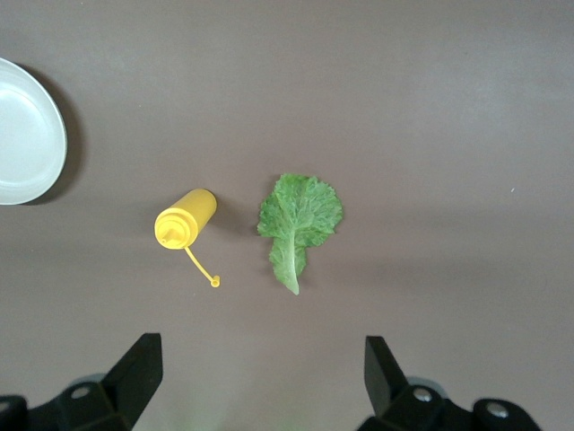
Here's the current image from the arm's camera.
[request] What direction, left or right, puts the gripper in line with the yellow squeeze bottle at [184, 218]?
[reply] left
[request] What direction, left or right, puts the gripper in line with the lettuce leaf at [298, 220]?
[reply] right
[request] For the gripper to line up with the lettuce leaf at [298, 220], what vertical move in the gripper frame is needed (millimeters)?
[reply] up 16 mm
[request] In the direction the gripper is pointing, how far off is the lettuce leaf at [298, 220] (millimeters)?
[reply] 341 mm
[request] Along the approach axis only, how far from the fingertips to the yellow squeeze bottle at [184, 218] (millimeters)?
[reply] 218 mm
